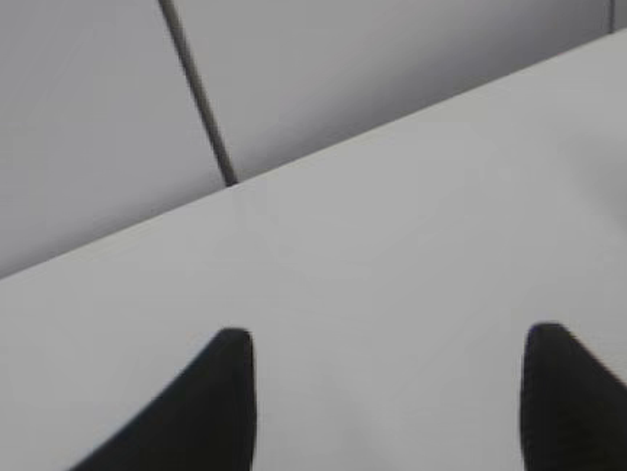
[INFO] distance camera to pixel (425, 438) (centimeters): 30.2
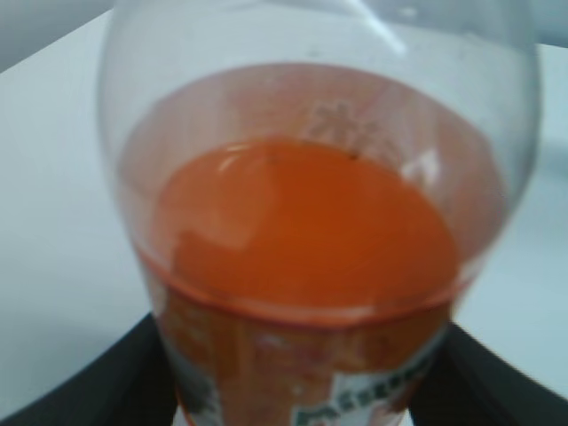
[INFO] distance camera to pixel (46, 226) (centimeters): 26.7
